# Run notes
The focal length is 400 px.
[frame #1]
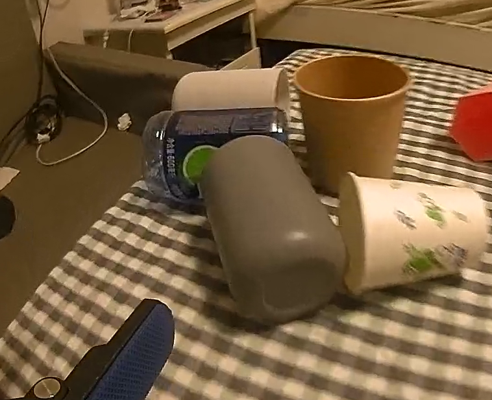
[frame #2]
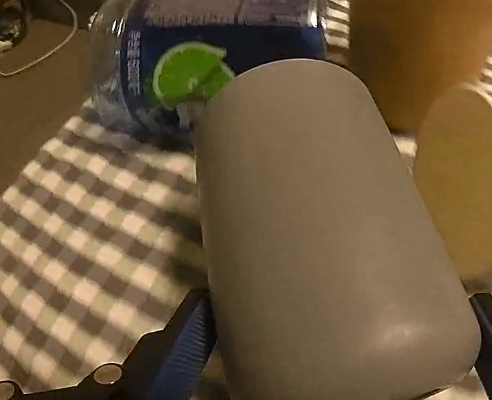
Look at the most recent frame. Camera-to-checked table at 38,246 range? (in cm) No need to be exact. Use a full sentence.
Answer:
Looking through the camera, the checked table at 38,246 is about 17 centimeters away.
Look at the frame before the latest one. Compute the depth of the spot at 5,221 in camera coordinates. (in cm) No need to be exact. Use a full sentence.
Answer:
Seen from the camera, the spot at 5,221 lies at a depth of 16 centimeters.
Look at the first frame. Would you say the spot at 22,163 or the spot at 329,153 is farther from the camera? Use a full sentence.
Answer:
Depth comparison of the spot at 22,163 and the spot at 329,153: the farther is the spot at 22,163.
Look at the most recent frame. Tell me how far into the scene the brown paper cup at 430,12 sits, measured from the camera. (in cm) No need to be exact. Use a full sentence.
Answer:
Relative to the camera, the brown paper cup at 430,12 sits at a depth of 13 centimeters.
